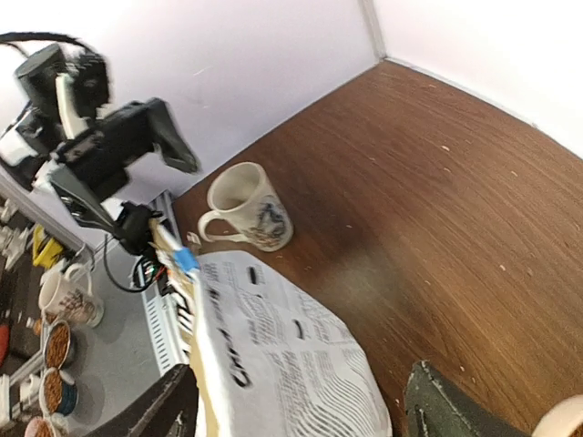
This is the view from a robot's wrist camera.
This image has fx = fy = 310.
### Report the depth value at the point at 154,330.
approx. 51.8 cm

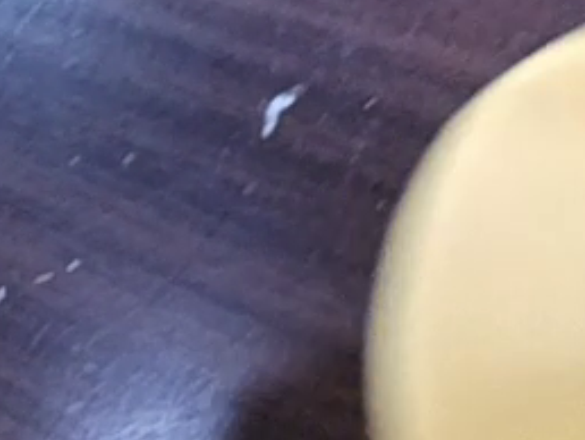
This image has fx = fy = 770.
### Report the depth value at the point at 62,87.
approx. 11.8 cm

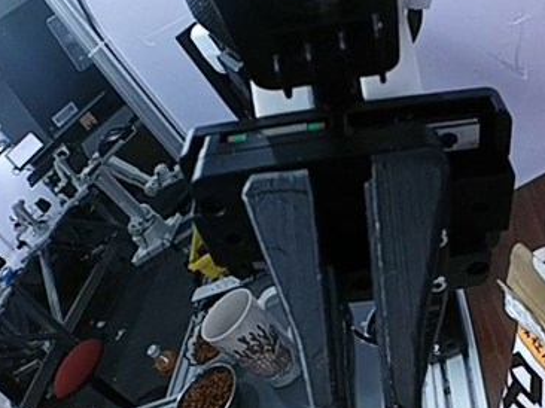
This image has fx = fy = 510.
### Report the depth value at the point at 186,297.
approx. 313.1 cm

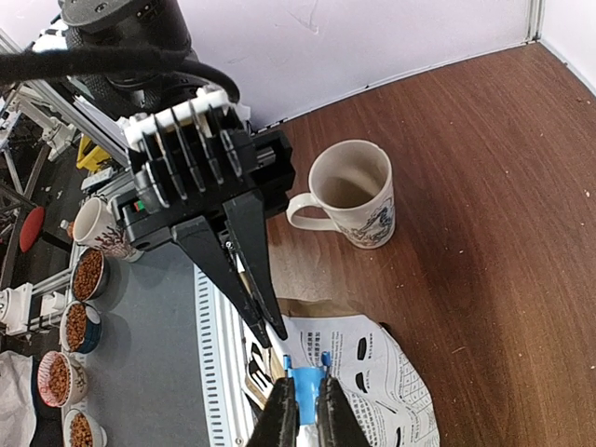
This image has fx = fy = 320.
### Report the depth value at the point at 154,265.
approx. 57.0 cm

